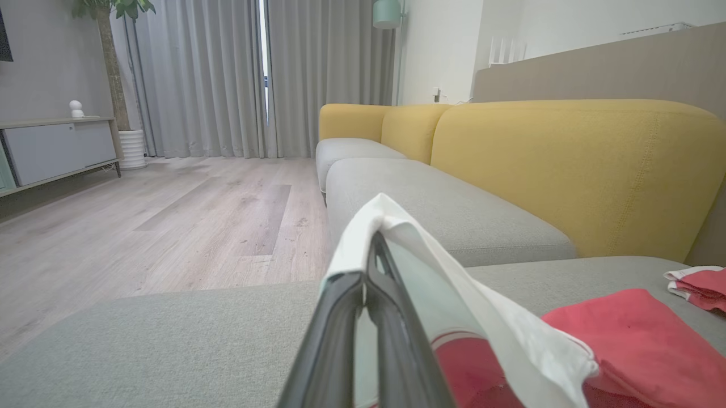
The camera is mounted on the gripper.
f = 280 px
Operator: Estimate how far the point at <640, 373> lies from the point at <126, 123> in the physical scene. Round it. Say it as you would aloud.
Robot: three hundred fifty-six centimetres
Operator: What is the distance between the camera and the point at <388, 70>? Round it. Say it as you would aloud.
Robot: three hundred thirty-four centimetres
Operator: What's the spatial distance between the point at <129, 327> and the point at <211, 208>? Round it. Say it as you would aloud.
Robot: one hundred fifty-six centimetres
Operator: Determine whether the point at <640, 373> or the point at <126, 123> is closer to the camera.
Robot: the point at <640, 373>
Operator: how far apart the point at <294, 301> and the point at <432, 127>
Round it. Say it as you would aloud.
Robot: one hundred fifty centimetres
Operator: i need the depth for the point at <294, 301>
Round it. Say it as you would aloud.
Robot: thirty-five centimetres
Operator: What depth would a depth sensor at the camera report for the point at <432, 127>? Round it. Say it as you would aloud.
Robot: one hundred sixty-two centimetres
